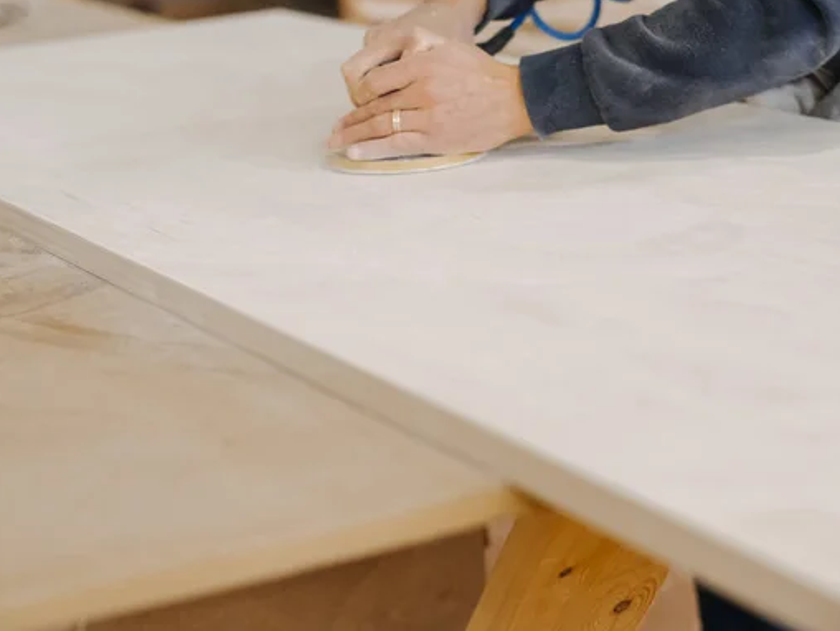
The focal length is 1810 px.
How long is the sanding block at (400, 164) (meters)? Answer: 0.145 meters
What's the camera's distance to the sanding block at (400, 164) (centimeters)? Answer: 168.7 centimeters
